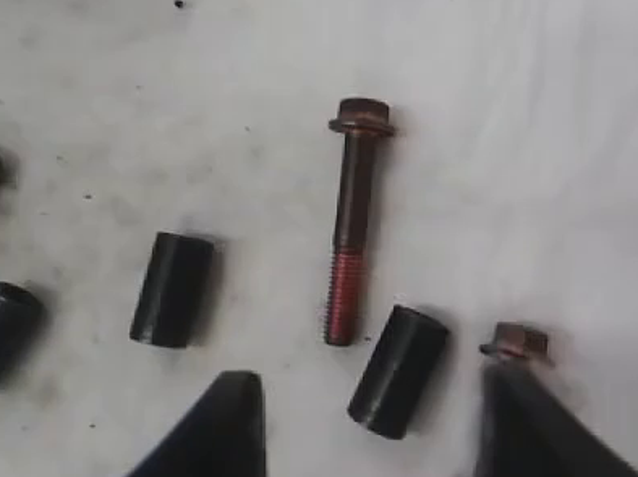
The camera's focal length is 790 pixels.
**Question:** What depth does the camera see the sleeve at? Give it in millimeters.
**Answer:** 217

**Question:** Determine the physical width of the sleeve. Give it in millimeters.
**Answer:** 17

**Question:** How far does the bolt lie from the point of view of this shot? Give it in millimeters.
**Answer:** 234

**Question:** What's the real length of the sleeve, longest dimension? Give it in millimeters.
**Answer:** 35

